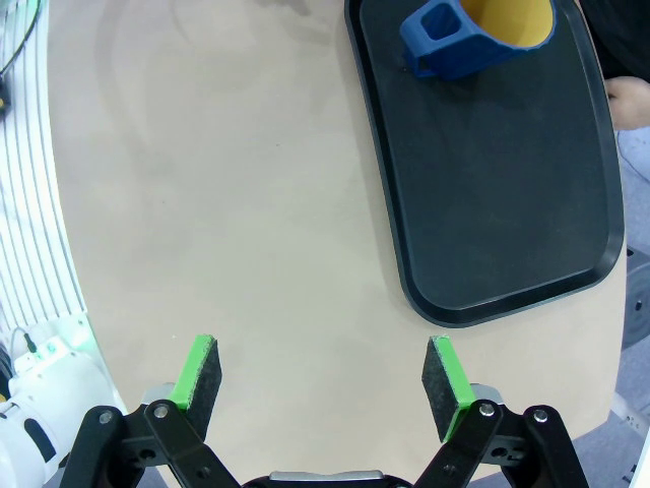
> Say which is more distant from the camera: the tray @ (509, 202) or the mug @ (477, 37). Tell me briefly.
Farther: the tray
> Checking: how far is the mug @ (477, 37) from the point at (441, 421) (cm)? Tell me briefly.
Close to 20.0 centimeters.
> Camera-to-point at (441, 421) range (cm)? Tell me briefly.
Somewhere near 10.6 centimeters.
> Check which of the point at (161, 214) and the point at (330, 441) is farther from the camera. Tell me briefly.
The point at (330, 441).
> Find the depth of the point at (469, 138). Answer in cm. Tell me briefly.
Estimated at 30.1 centimeters.
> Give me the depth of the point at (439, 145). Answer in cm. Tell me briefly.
Roughly 30.1 centimeters.
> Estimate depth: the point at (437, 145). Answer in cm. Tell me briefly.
Roughly 30.2 centimeters.
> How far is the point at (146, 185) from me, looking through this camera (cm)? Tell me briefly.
30.6 centimeters or so.
